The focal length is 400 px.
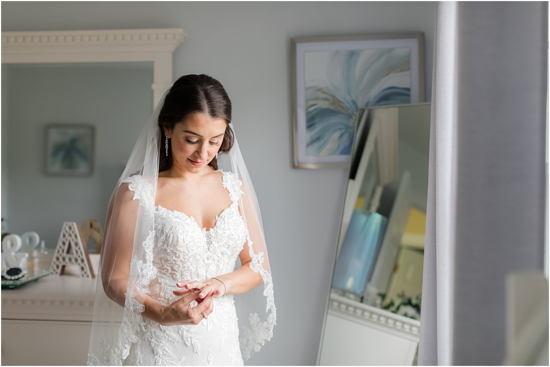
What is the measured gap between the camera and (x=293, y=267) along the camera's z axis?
7.66 feet

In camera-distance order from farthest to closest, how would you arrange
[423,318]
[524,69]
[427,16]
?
[427,16]
[423,318]
[524,69]

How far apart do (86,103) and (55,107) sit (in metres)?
0.19

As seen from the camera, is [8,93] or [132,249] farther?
[8,93]

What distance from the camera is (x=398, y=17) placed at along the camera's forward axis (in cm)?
227

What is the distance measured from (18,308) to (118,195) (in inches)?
42.3

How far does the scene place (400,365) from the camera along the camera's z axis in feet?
6.73

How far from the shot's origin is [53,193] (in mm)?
2377

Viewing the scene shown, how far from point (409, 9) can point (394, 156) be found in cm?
86

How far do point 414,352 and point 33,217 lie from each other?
7.55ft

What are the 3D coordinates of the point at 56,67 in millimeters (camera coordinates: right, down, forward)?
(-1304, -693, 2357)

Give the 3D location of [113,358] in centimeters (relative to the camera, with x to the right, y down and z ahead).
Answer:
(-58, 63, 142)

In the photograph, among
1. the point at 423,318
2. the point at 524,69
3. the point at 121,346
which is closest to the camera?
the point at 524,69

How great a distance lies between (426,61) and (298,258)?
1.34m

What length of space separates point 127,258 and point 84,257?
39.0 inches

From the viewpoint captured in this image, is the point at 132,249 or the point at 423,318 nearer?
the point at 423,318

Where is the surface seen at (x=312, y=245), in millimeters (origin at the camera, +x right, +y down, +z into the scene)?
(220, 363, 2322)

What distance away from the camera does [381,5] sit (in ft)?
7.46

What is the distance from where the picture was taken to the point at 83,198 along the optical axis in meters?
2.36

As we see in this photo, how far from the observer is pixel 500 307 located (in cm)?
32

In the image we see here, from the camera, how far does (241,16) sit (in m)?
2.32

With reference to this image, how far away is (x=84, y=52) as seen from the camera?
7.63 feet

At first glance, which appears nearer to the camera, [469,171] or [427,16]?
[469,171]
